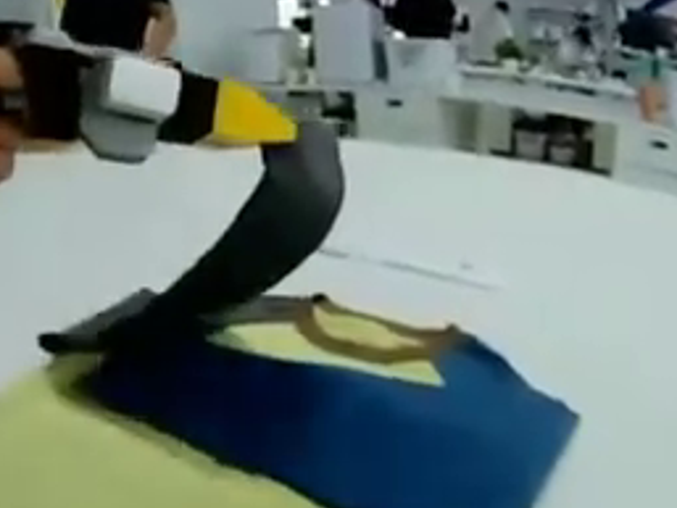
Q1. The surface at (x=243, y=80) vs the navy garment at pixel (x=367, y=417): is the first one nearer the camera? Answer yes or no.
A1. No

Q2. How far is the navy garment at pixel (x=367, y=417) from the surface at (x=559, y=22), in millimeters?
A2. ~6632 millimeters

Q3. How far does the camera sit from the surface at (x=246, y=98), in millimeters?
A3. 246 millimeters.

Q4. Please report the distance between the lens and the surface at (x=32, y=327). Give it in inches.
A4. Roughly 17.1 inches from the viewpoint.

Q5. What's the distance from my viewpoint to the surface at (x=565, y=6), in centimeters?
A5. It's roughly 578.0 centimeters from the lens.

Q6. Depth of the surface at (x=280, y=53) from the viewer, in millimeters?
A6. Maybe 2672 millimeters.

